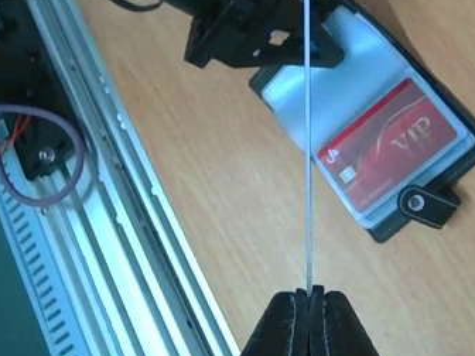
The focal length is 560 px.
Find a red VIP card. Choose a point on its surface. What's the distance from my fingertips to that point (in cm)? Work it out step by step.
Where the fingertips would meet: at (309, 320), depth ≈ 9.5 cm
Red VIP card: at (402, 133), depth ≈ 37.4 cm
Ahead = object depth - fingertip depth = 37.4 - 9.5 = 27.9 cm
Right of the fingertips ≈ 6.4 cm
Down from the fingertips ≈ -2.7 cm
Distance = √(ahead² + right² + down²) = √(27.9² + 6.4² + (-2.7)²) = 28.8 cm
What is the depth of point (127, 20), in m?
0.505
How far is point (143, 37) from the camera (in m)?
0.494
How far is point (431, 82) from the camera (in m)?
0.381
